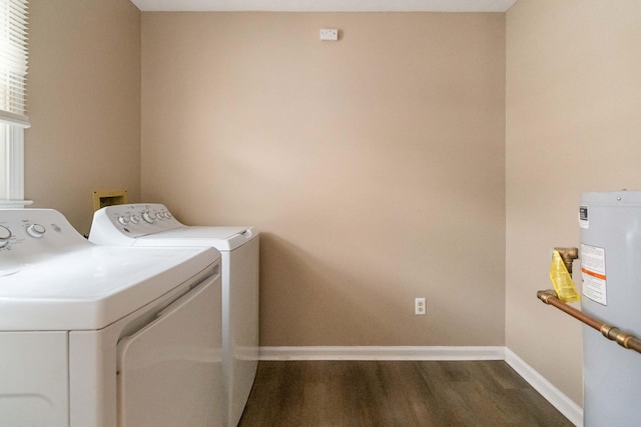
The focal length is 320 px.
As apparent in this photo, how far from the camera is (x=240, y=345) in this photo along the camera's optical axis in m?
1.63

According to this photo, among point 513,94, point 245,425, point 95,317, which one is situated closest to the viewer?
point 95,317

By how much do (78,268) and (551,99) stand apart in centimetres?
228

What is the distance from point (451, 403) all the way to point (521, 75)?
6.69ft

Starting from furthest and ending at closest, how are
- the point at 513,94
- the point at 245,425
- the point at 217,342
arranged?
the point at 513,94, the point at 245,425, the point at 217,342

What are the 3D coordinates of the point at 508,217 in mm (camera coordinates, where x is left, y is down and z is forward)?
(-1294, 28, 2186)

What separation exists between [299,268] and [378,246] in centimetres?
57

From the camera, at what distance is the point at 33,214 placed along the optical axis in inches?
46.9

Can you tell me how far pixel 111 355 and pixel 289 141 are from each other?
1793 mm

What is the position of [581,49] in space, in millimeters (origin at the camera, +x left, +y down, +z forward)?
(-1266, -797, 1539)

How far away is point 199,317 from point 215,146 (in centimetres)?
149

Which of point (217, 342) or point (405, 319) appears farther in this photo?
point (405, 319)

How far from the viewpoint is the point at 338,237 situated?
2.22 metres

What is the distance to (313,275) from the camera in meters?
2.22

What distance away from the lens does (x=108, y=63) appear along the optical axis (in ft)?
6.20

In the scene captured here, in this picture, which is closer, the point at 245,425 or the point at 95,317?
the point at 95,317

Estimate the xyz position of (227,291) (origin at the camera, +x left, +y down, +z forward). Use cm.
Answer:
(42, 35, 144)

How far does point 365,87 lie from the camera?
86.8 inches

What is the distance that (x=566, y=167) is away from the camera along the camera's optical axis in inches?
64.8

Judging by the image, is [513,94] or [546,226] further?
[513,94]

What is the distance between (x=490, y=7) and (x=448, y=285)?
1921 millimetres

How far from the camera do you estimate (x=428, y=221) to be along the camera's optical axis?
2219mm

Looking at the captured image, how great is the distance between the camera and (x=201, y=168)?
2236mm
